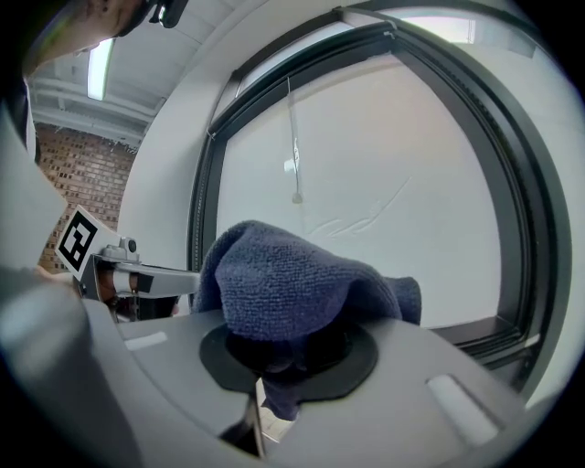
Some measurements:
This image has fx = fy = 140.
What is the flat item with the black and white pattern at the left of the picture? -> It is a square black and white marker, like a printed tag.
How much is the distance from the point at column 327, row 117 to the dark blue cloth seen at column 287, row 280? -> 408 mm
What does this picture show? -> A gripper holds a dark blue cloth in front of a dark-framed window or panel with streaks on its pale surface.
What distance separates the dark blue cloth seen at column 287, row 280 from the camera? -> 57 mm
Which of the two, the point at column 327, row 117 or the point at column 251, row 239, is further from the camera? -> the point at column 327, row 117
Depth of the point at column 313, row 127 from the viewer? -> 316 mm
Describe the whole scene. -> A wide-angle camera looks past a gripper holding a bunched blue cloth towards a pale panel in a dark frame, which has some wet-looking streaks on it. White walls surround the frame, and a brick wall and a white ceiling with a bright light can be seen on the left. Part of a hand or arm shows in the top left corner.
